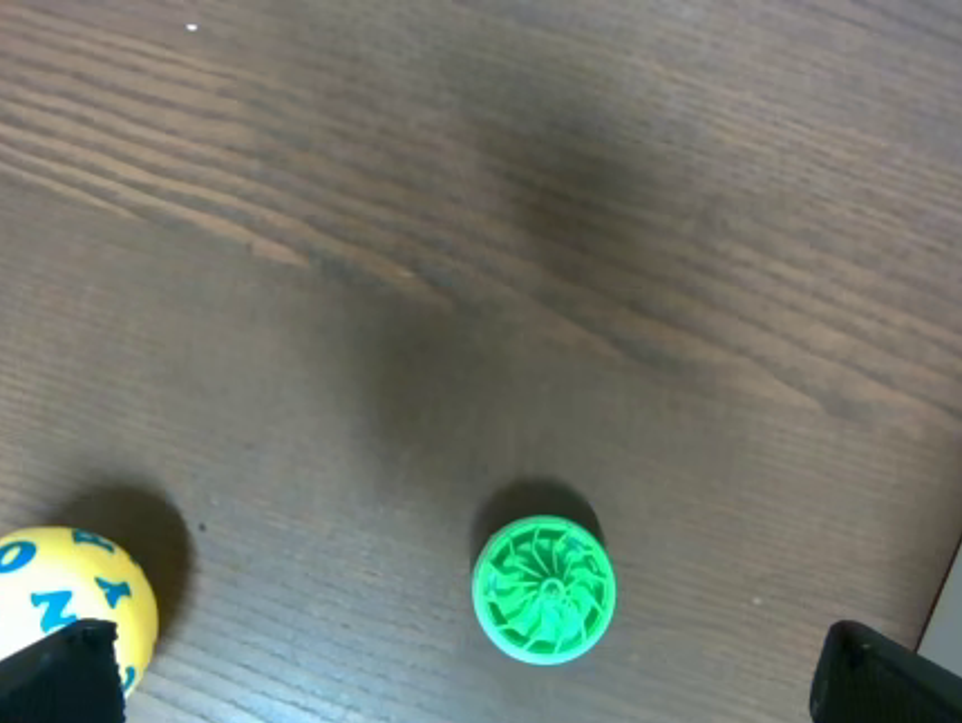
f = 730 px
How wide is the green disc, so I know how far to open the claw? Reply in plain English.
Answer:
Best guess: 2.0 inches.
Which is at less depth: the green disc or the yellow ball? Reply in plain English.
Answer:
Closer: the yellow ball
